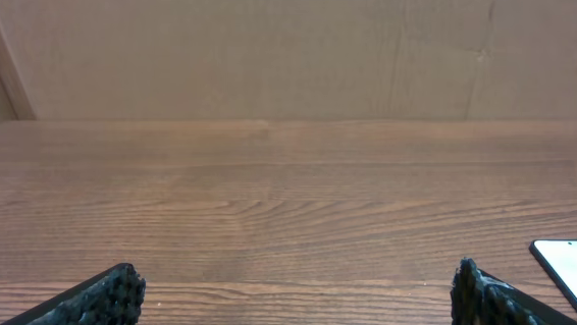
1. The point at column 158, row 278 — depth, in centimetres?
approx. 30.7 cm
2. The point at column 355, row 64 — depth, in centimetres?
approx. 57.3 cm
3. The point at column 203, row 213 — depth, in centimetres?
approx. 38.7 cm
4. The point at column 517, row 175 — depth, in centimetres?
approx. 43.6 cm
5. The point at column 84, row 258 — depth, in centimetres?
approx. 33.2 cm
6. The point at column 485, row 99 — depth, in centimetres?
approx. 59.0 cm
